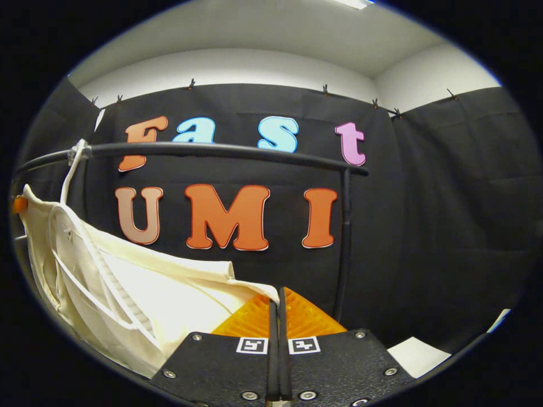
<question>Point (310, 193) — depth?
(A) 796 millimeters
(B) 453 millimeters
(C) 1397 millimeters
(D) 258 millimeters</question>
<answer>(A)</answer>
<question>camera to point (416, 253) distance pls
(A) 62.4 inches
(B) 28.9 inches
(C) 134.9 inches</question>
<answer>(B)</answer>
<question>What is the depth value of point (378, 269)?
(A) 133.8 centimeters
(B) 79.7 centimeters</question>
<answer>(B)</answer>
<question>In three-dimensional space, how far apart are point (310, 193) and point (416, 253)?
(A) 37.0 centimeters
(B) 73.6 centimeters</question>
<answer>(B)</answer>
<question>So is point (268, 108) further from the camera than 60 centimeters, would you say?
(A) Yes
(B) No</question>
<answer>(A)</answer>
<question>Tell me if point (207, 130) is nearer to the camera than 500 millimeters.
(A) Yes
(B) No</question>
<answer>(B)</answer>
